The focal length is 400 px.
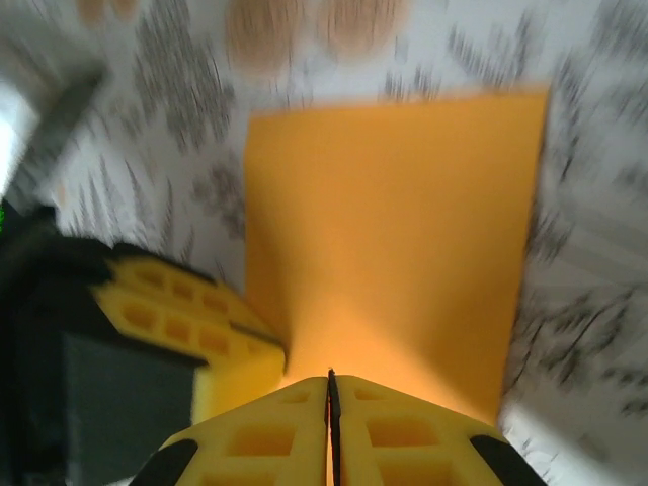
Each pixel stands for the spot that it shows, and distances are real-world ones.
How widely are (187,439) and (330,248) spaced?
0.075 meters

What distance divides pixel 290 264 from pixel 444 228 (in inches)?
2.28

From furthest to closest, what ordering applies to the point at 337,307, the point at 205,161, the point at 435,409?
the point at 205,161, the point at 337,307, the point at 435,409

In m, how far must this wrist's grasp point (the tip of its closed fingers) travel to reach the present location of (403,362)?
0.029

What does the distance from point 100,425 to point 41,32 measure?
9.9cm

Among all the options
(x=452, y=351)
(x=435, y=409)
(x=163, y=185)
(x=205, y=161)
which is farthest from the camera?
(x=163, y=185)

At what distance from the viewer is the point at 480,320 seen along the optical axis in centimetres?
9.9

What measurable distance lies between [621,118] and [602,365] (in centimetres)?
5.1

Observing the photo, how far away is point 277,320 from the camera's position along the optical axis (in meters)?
0.145

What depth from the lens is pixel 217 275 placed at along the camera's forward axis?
0.546 feet

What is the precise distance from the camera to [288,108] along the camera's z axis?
0.437ft

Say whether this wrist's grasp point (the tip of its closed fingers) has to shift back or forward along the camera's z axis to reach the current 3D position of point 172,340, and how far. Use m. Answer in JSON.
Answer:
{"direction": "forward", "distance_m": 0.020}

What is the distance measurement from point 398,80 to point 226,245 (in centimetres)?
9.2

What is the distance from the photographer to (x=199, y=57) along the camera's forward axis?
0.161 m

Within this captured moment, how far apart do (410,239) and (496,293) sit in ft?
0.086

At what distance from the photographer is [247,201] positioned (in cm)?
15.0

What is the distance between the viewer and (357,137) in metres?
0.117

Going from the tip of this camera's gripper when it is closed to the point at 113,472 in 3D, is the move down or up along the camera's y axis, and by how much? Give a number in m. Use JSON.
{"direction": "down", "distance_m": 0.032}

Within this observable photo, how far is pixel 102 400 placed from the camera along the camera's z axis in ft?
0.342

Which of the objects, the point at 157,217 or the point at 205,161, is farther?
the point at 157,217

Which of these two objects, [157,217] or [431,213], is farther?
[157,217]

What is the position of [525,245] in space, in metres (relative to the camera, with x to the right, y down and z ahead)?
(0.046, 0.001, 0.091)

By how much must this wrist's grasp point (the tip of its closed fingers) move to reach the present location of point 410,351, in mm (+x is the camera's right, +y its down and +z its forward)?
(23, -5, 19)

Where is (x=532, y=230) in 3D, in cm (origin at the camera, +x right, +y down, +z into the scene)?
(4.7, -0.3, 9.0)

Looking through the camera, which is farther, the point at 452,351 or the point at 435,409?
the point at 452,351

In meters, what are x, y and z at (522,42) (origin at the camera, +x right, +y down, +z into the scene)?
(0.044, -0.045, 0.087)

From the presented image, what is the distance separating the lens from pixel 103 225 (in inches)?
9.14
